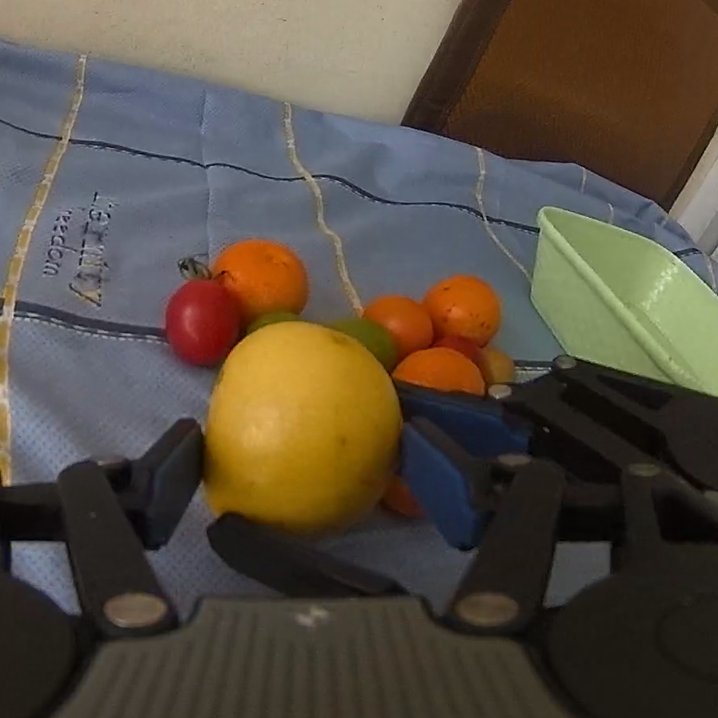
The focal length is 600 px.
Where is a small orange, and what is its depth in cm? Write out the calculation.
Pixel: (463, 307)
Edges: (424, 298), (500, 316)
Apparent size = sqrt((500 - 424)^2 + (316 - 298)^2) = 78 px
Actual size: about 3.7 cm
Distance = focal length * actual size / apparent size = 600 * 3.7 / 78 = 28.5 cm
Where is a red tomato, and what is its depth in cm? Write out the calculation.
Pixel: (200, 318)
Edges: (203, 279), (203, 365)
Apparent size = 365 - 279 = 86 px
Actual size: about 3.0 cm
Distance = focal length * actual size / apparent size = 600 * 3.0 / 86 = 20.9 cm
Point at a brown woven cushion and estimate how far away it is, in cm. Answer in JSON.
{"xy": [591, 43], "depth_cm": 44.1}
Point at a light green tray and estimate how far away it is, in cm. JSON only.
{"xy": [680, 329], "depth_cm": 38.9}
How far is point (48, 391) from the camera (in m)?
0.178
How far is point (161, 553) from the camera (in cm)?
15.2
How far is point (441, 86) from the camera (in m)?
0.449
